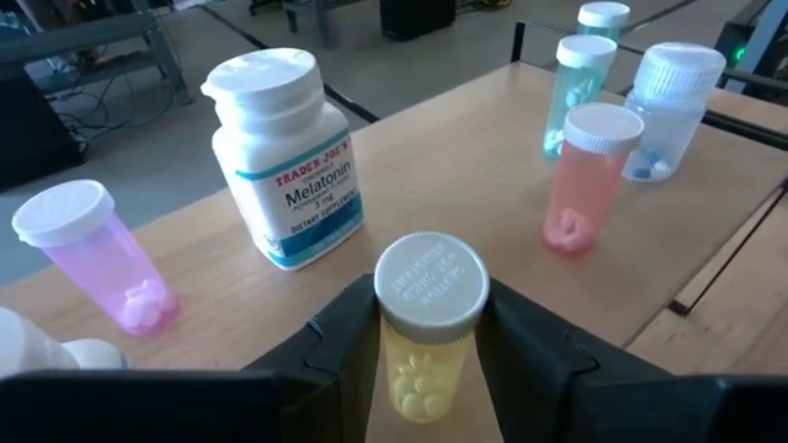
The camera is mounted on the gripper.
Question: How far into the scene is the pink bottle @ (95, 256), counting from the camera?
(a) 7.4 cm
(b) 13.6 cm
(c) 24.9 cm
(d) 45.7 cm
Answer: b

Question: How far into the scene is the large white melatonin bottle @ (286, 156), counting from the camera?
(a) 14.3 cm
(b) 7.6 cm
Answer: a

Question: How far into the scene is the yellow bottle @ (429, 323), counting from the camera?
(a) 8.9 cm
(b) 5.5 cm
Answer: a

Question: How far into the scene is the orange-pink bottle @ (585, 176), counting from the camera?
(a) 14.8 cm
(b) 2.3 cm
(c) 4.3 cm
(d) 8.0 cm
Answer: a

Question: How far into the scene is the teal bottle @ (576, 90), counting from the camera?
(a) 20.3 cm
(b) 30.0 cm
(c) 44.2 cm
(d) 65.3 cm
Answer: a

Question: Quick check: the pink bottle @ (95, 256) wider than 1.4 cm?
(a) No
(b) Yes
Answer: b

